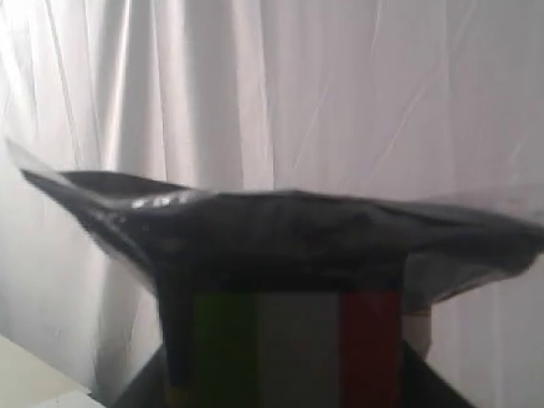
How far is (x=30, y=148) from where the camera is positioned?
121.4 cm

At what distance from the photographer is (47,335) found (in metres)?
1.308

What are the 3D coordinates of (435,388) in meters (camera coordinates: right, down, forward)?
(0.024, 0.027, 0.089)

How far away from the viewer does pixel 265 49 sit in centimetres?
77.5

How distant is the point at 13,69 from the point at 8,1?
0.407 feet

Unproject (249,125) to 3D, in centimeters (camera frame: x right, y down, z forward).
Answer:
(-3.0, -10.5, 81.2)

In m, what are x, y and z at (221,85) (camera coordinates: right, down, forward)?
(-0.068, -0.160, 0.830)

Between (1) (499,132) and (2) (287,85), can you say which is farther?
(2) (287,85)

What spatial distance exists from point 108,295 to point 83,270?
0.272 ft

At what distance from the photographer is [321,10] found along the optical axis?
2.338 feet

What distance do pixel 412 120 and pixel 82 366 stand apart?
89.3 centimetres

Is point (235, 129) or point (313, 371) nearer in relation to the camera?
point (313, 371)

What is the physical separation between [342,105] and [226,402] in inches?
25.45

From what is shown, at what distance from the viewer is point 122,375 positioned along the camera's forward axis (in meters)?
1.162

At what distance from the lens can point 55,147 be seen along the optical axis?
1.144m

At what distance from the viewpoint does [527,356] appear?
2.059 ft

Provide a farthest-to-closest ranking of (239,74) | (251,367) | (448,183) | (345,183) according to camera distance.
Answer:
(239,74)
(345,183)
(448,183)
(251,367)

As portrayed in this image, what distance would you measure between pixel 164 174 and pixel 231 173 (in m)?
0.140

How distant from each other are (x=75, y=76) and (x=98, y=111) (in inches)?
3.58

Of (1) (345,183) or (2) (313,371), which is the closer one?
(2) (313,371)

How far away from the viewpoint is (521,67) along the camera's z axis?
1.881 ft

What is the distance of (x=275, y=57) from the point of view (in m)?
0.766

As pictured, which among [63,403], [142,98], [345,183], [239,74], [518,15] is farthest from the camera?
[63,403]
